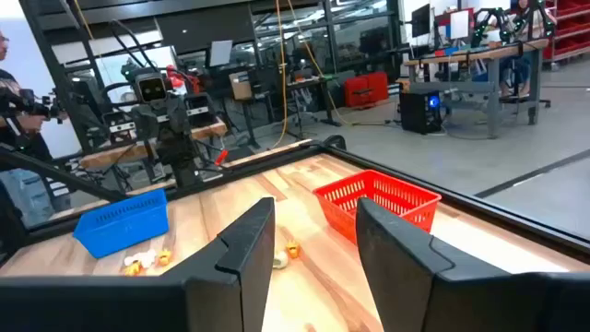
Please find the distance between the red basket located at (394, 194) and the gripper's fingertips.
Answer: around 0.370 m
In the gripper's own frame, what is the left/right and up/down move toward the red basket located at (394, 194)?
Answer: right: 0.139 m / down: 0.143 m
